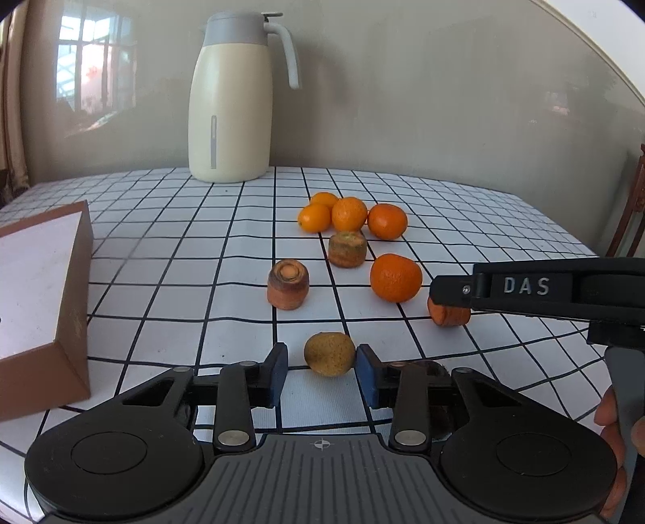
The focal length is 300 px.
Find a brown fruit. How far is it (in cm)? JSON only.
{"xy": [348, 246], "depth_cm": 25.2}
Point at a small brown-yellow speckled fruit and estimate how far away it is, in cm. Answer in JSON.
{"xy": [330, 353], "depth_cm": 15.2}
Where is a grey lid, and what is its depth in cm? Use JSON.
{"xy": [227, 26], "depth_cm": 29.3}
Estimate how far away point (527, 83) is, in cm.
47.2
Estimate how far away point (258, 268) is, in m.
0.25
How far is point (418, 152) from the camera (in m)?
0.56
